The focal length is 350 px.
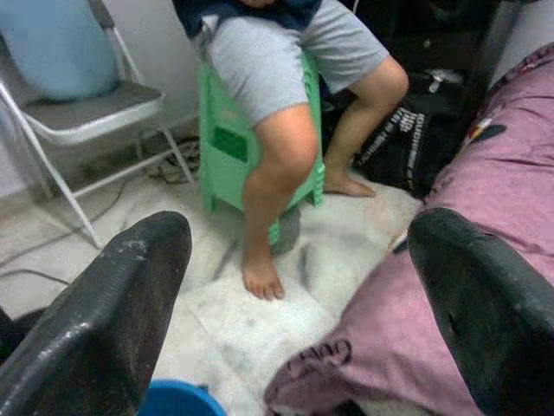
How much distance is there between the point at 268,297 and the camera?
0.999 m

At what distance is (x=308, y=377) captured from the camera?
0.564m

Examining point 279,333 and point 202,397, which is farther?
point 279,333

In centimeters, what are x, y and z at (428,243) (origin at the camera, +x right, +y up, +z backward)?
(3.9, -0.9, -9.1)

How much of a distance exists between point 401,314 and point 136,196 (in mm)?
1118

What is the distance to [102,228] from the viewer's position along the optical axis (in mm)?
1203

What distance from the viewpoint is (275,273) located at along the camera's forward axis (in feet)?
3.397

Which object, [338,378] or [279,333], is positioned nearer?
[338,378]

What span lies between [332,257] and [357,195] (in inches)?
12.81

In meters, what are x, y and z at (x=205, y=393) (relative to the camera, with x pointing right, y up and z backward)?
(-0.119, -0.304, -0.580)

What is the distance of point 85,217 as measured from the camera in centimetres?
109.7

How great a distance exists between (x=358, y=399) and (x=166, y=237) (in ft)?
1.730

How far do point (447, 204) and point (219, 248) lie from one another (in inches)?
28.25

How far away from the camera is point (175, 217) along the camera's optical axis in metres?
0.091

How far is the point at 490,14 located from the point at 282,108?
712 mm

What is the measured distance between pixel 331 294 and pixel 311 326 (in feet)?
0.407

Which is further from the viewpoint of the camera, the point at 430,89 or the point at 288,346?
the point at 430,89

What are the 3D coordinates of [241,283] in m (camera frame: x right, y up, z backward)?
(-0.109, -0.219, -1.038)

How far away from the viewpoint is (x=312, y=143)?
761 mm

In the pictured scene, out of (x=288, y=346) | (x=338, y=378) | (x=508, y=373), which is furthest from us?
(x=288, y=346)

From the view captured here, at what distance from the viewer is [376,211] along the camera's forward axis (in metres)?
1.297

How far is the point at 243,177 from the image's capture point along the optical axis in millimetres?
1082

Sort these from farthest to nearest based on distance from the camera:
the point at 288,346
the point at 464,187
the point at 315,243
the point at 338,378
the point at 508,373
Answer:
1. the point at 315,243
2. the point at 288,346
3. the point at 464,187
4. the point at 338,378
5. the point at 508,373
